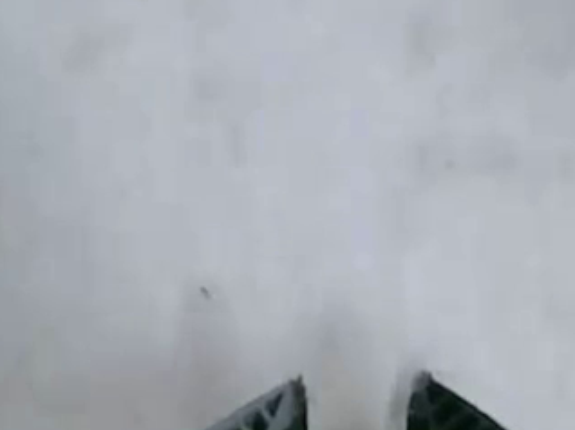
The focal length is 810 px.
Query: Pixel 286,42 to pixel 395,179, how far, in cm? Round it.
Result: 3 centimeters or so.
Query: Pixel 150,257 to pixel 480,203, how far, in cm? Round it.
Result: 6 centimeters or so.
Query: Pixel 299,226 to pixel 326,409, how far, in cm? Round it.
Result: 3 centimeters or so.
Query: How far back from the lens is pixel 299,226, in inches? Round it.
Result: The camera is 6 inches from pixel 299,226.
